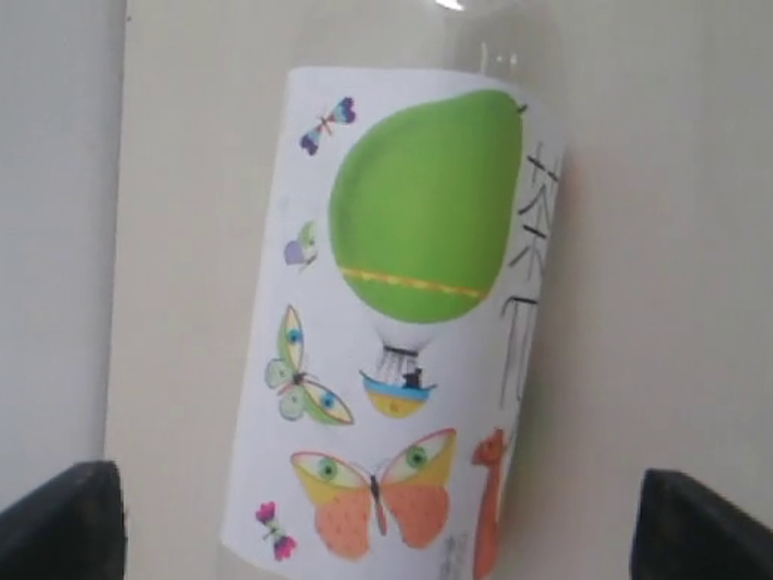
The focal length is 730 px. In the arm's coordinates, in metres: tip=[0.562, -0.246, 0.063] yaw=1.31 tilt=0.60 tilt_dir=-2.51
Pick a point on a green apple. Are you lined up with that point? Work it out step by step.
Green apple: pixel (413, 298)
Spot straight below the gripper: (481, 473)
Error right in the image ≈ -0.010 m
Error up in the image ≈ 0.038 m
Image right, in the arm's axes = (cos(yaw), sin(yaw)) = (cos(1.31), sin(1.31)) = (0.258, 0.966)
Image up, in the arm's axes = (-sin(yaw), cos(yaw)) = (-0.966, 0.258)
Move = error right × image right + error up × image up = -0.010 × (0.258, 0.966) + 0.038 × (-0.966, 0.258) = (-0.039, 0.000) m
Goal = tip + move = (0.562, -0.246) + (-0.039, 0.000) = (0.523, -0.246) m
Distance to move = √((-0.039)² + 0.000²) = 0.039 m
Lined up (within 0.02 m)? 0.039 ≥ 0.02, so no
